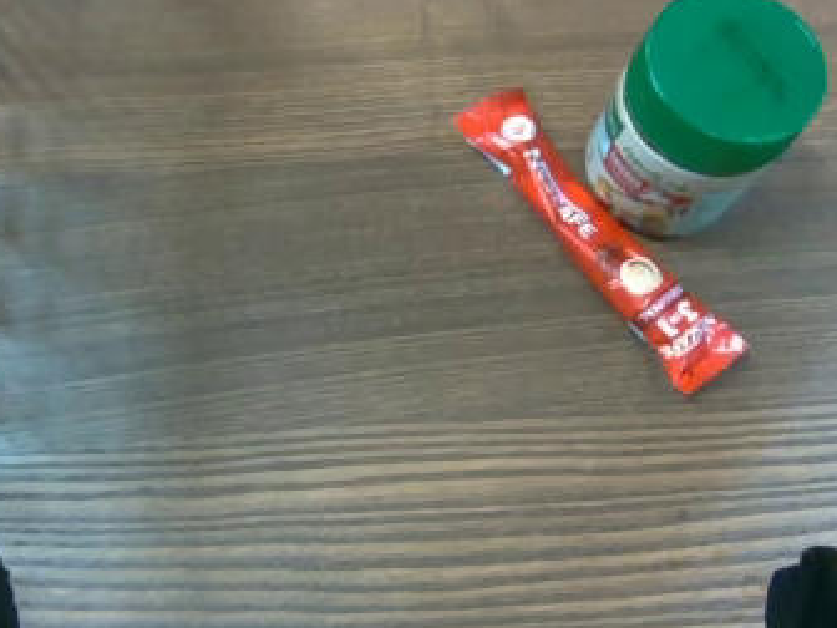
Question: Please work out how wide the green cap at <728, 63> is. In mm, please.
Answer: around 69 millimetres

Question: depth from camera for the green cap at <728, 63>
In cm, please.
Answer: around 28 centimetres

